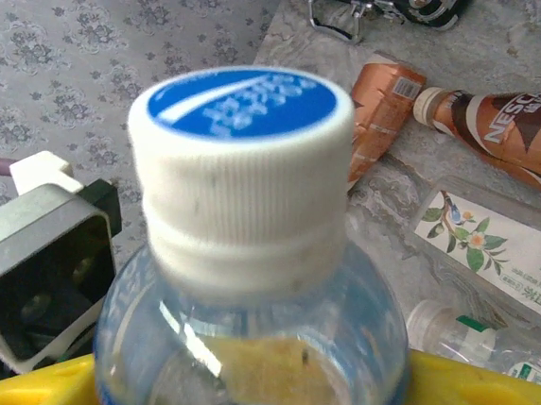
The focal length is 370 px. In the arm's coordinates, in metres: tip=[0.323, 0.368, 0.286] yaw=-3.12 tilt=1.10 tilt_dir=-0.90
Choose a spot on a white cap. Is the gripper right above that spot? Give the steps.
White cap: at (242, 170)
Going straight down, the gripper lands at: (516, 357)
Gap right in the picture ≈ 0.040 m (measured parallel to the ground, though from here the point appears left of the landing spot)
Gap up in the picture ≈ 0.027 m
Picture right, in the arm's axes = (cos(yaw), sin(yaw)) = (cos(-3.12), sin(-3.12)) = (-1.000, -0.022)
Picture up, in the arm's axes = (-sin(yaw), cos(yaw)) = (0.022, -1.000)
Move = gap right * picture right + gap up * picture up = 0.040 * (-1.000, -0.022) + 0.027 * (0.022, -1.000) = (-0.039, -0.028) m
Goal = tip + move = (0.323, 0.368) + (-0.039, -0.028) = (0.284, 0.340) m
Length of the move = sqrt((-0.039)^2 + (-0.028)^2) = 0.048 m
Lined up (within 0.02 m)? 0.048 >= 0.02, so no
